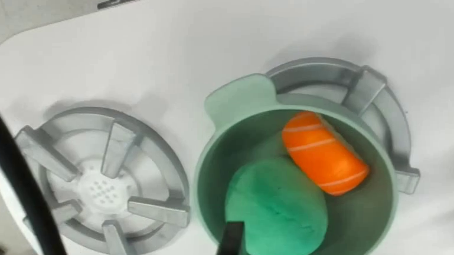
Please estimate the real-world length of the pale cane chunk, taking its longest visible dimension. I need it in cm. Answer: no pale cane chunk in view
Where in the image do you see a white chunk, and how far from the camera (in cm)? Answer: can't see any white chunk
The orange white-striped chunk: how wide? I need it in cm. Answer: 2.9 cm
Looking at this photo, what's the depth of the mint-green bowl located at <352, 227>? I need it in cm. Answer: 28.2 cm
